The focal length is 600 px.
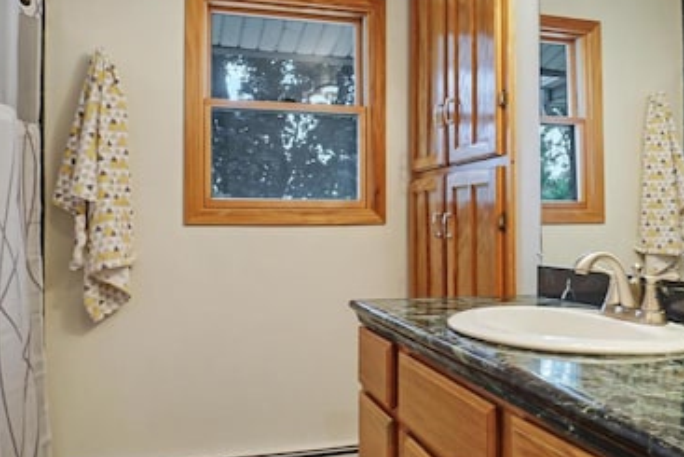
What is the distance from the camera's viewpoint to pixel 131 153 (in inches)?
94.7

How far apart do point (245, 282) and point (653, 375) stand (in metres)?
1.87

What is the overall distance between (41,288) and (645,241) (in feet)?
6.53

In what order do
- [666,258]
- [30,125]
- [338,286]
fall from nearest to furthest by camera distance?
1. [666,258]
2. [30,125]
3. [338,286]

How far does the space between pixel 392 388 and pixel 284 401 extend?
4.02 ft

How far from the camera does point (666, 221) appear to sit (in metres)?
1.39

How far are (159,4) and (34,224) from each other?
3.26 feet

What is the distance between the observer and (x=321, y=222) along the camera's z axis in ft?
8.50

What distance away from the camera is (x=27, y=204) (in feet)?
6.76

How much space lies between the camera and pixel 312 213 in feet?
8.48

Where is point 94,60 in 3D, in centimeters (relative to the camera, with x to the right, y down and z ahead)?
(-93, -63, 229)

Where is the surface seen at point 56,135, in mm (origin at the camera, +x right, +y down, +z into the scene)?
(-1099, -361, 2364)

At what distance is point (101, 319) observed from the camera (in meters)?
2.35

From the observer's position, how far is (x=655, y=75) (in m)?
1.40

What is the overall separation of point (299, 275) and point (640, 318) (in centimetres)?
156

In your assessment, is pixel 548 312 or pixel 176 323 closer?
pixel 548 312

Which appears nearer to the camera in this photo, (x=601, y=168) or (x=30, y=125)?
(x=601, y=168)

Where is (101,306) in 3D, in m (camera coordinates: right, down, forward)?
(-0.90, 0.29, 2.31)

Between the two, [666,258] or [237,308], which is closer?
[666,258]

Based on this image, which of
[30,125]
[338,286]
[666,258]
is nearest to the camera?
[666,258]

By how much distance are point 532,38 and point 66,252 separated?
187 centimetres

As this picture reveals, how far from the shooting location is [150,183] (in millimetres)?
2429

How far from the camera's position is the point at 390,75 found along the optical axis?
265 cm
